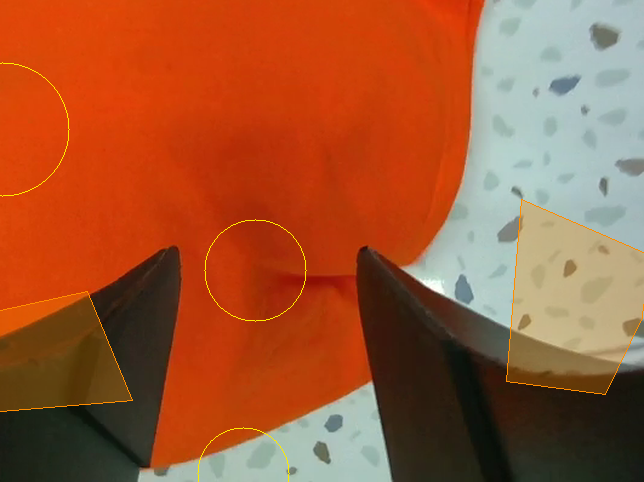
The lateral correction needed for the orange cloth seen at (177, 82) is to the left.
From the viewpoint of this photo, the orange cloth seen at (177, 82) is 318 mm away.
